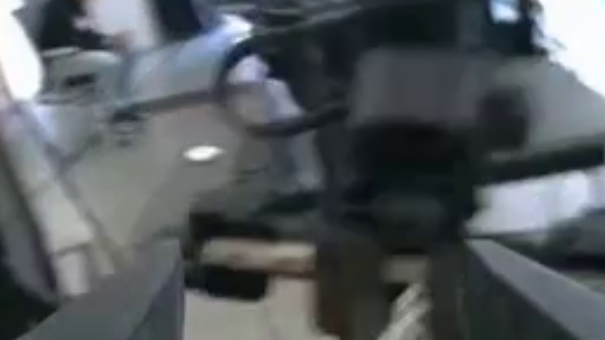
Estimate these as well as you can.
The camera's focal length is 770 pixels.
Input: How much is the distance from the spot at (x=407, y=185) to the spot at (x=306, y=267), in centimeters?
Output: I'd say 5.4 cm.
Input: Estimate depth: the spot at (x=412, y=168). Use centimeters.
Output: Roughly 31.7 cm.
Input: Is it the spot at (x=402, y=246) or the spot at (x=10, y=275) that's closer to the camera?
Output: I'd say the spot at (x=402, y=246).
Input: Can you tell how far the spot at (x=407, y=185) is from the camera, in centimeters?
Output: That's 31.8 cm.
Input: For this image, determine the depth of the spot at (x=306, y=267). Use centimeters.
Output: The depth is 32.2 cm.
